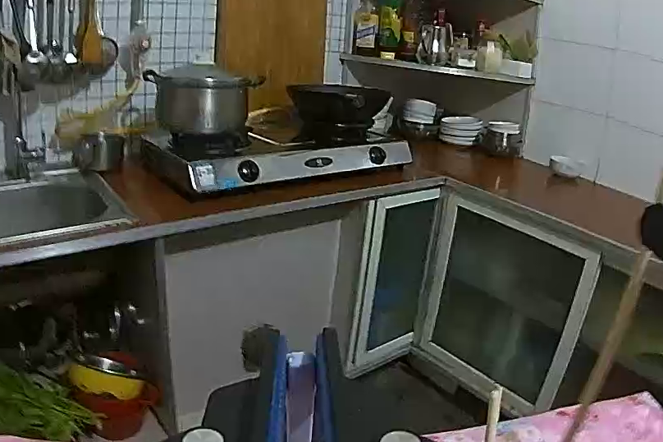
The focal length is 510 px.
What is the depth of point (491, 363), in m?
1.50
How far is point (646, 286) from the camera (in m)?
1.05
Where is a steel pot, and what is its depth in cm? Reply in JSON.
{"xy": [201, 99], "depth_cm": 119.6}
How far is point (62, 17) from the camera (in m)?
1.19
